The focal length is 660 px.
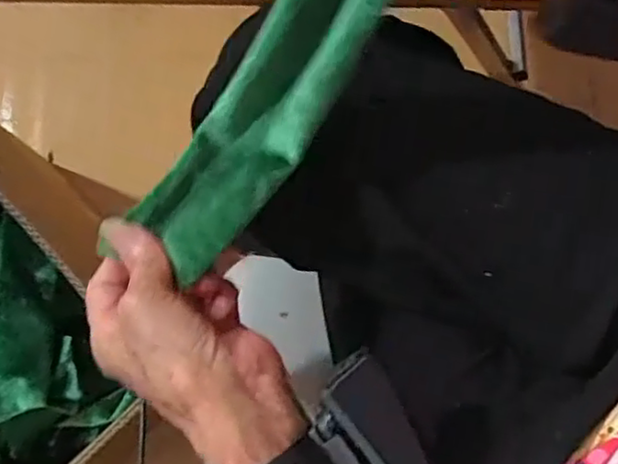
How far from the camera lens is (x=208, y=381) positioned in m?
0.276

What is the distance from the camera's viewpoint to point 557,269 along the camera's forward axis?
13.04 inches

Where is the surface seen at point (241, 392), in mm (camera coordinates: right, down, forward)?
(-28, 66, 277)

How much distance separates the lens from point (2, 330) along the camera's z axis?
23.59 inches

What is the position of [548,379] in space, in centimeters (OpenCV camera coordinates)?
(12.0, 7.4, 33.2)

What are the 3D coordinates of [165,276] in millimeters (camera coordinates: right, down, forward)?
(-67, 20, 313)

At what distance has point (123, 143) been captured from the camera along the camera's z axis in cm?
85.3

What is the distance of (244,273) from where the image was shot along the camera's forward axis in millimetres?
452

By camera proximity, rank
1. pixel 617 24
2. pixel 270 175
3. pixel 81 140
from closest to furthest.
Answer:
pixel 617 24 < pixel 270 175 < pixel 81 140

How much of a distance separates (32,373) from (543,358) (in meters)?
0.449

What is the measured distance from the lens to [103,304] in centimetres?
33.2

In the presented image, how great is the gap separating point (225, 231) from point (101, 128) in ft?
1.952

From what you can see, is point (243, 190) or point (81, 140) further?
point (81, 140)

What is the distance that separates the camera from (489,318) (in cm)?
33.9

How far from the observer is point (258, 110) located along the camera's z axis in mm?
311

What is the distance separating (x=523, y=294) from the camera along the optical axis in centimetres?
33.5

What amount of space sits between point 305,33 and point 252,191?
7.9 centimetres

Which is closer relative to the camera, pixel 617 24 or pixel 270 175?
pixel 617 24

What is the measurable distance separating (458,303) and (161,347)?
15.2cm

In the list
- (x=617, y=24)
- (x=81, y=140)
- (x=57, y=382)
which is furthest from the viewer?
(x=81, y=140)

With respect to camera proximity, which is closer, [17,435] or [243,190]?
[243,190]

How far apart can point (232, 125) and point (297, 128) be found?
0.033 meters

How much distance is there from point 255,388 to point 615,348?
0.179 meters
